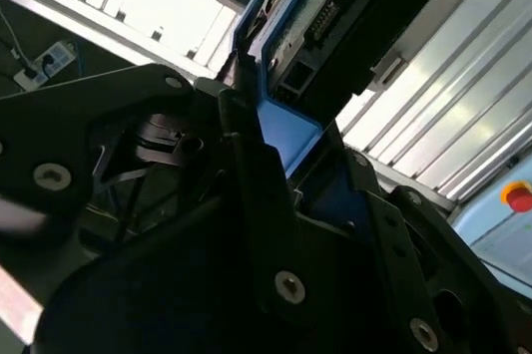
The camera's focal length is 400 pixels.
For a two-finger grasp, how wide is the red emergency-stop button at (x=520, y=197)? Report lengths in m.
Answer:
0.032 m.
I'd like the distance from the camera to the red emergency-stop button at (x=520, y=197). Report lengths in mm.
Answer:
456 mm.
